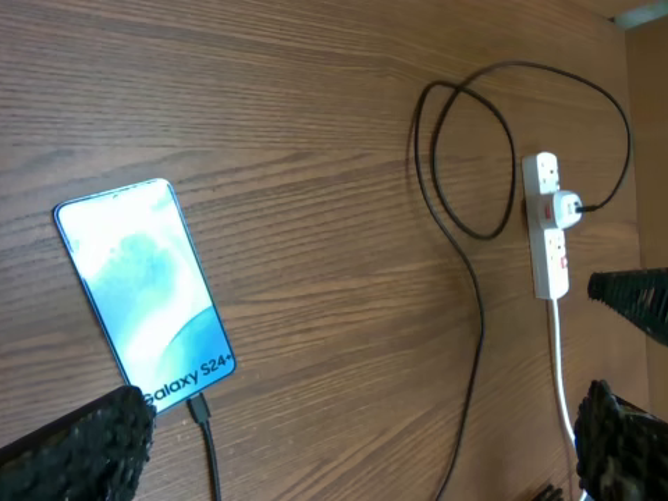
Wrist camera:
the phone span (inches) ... 6.1
